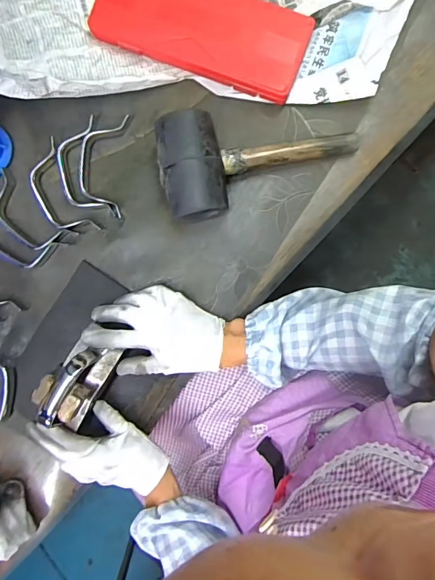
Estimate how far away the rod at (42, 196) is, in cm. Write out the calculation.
Opposite edges: (50, 136), (98, 230)
True span ≈ 12.8 cm
Span in the image = √((98 - 50)² + (230 - 136)²) = 106 px
Focal length ≈ 410 px
Distance from the camera = focal length × true span / span in the image = 410 × 12.8 / 106 = 49.5 cm
